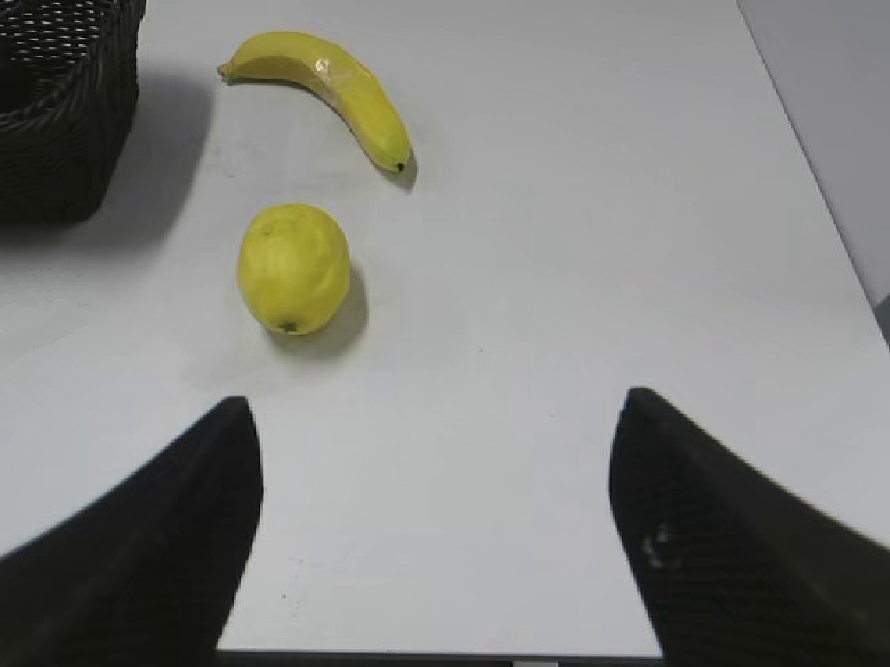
the basket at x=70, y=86 forward separation from the gripper tips along the tool axis (millimetres): 301
jaw alignment to the basket (millimetres; use signs: + is right and down): [-198, -28]
